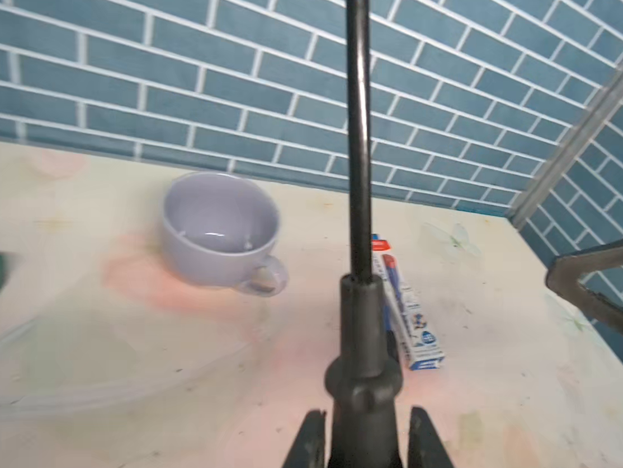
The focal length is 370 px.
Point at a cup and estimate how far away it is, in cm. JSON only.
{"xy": [218, 214], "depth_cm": 43.3}
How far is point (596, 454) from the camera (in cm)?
46.0
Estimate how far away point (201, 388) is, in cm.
32.2
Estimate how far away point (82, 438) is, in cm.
26.6
